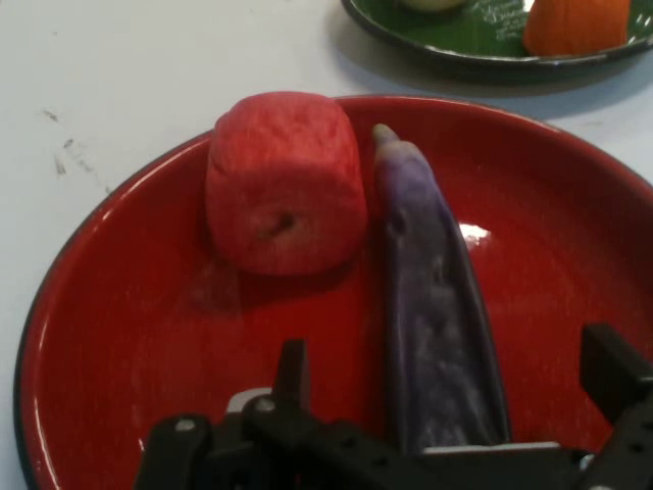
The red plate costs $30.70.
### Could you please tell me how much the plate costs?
The plate costs $30.70.

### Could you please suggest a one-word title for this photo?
Produce

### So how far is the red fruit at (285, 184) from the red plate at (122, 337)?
approx. 8.6 cm

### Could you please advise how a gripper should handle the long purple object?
Please grip it gently across its narrow width and lift it slowly.

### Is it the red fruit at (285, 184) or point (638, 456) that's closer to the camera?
point (638, 456)

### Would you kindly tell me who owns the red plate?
Sorry, I can't tell from the photo.

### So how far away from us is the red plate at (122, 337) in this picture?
approx. 23.7 cm

